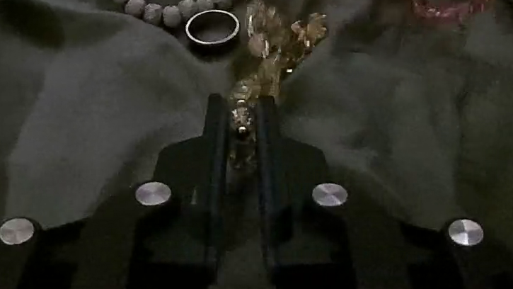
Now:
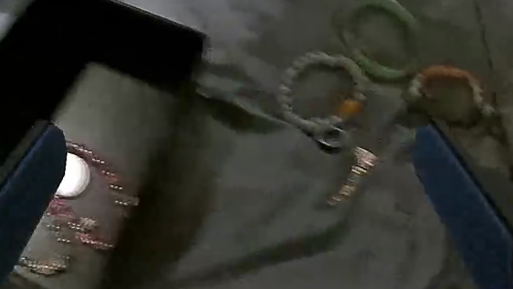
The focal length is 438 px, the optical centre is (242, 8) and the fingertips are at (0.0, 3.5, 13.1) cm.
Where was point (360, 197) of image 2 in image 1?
[274, 133]
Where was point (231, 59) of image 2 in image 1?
out of view
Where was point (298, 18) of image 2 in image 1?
out of view
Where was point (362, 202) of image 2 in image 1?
[280, 142]
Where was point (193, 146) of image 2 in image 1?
out of view
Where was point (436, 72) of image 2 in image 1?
out of view
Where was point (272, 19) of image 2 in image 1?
out of view
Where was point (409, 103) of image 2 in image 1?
out of view
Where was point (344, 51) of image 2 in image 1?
out of view
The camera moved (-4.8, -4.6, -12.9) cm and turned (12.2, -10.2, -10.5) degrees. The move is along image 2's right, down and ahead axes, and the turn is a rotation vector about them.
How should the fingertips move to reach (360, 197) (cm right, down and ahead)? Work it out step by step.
In image 1: (274, 133)
Lens distortion: too large to triangulate
Depth by eye: about 25.4 cm
Right of the camera: about 7.5 cm
Down from the camera: about 12.1 cm
From the fingertips = (right, down, depth) - fingertips = (7.5, 12.1, 25.4) - (0.0, 3.5, 13.1) = (7.5, 8.6, 12.3) cm
If I closed now, would that point be between the fingertips? no
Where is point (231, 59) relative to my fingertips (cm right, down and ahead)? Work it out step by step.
In image 1: out of view, so can't triangulate
Depth by eye: about 31.1 cm
Right of the camera = (x - centre x) * depth / focal length = (231 - 242) * 31.1 / 438 = -0.8 cm
Down from the camera = (y - centre y) * depth / focal length = (59 - 8) * 31.1 / 438 = 3.6 cm
From the fingertips = (right, down, depth) - fingertips = (-0.8, 3.6, 31.1) - (0.0, 3.5, 13.1) = (-0.8, 0.1, 18.0) cm
If I closed now, would that point be between the fingertips? no
